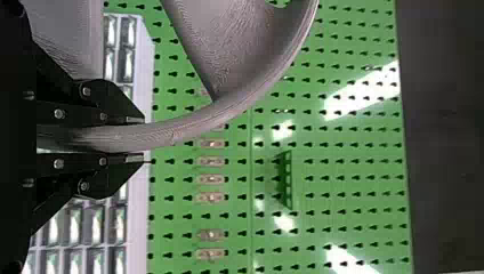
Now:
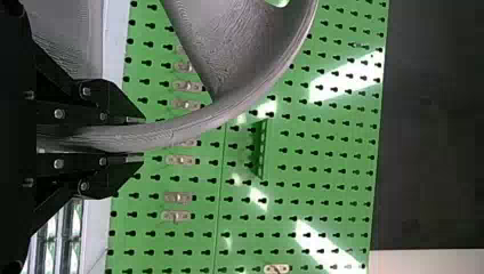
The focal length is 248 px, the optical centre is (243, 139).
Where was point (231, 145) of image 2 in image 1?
[257, 178]
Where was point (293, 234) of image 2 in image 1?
[330, 264]
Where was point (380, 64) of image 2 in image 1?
[396, 83]
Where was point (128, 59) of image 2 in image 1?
[155, 107]
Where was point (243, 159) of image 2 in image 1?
[271, 191]
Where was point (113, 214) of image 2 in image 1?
[150, 256]
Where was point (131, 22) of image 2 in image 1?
[156, 72]
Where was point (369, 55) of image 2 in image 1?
[383, 76]
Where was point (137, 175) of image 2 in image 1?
[170, 215]
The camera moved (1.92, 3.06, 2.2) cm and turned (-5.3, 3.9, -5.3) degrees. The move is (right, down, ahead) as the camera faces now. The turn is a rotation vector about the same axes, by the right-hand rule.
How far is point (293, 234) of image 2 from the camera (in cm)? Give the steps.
Same point in image 1: (330, 264)
Lens distortion: small
With the camera's turn undone = (330, 264) rotated by (5.3, -3.9, 5.3) degrees = (298, 241)
Disparity in y = 241 - 234 = 7 px, too small to triangulate
Depth by eye: about 74.3 cm
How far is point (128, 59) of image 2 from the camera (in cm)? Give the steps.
Same point in image 1: (155, 107)
Lens distortion: small
With the camera's turn undone = (155, 107) rotated by (5.3, -3.9, 5.3) degrees = (138, 73)
Disparity in y = 73 - 59 = 14 px
Pixels from centre = 73 - 139 = -66 px
Depth = (focal length * move down - pixels from centre * move ahead) / disparity = (248 * 3.06 - (-66) * 2.2) / 14 = (758.88 - (-145.2)) / 14 = 904.08 / 14 = 64.6 cm
